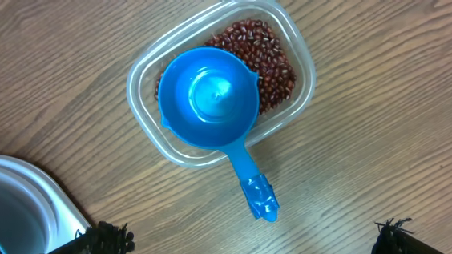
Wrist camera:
Describe the move, relative to the hand, that would put the fingertips at the bright blue scoop at pixel <208, 96>.
a: left 4.5 cm, up 0.4 cm, forward 18.9 cm
b: right 4.5 cm, up 0.4 cm, forward 18.9 cm

a

Describe the move, relative to the hand, that would put the fingertips at the bowl at pixel <187, 37>.
a: right 5.6 cm, down 6.2 cm, forward 16.4 cm
b: right 5.6 cm, up 6.2 cm, forward 16.4 cm
c: left 5.6 cm, up 6.2 cm, forward 16.4 cm
d: left 5.6 cm, down 6.2 cm, forward 16.4 cm

c

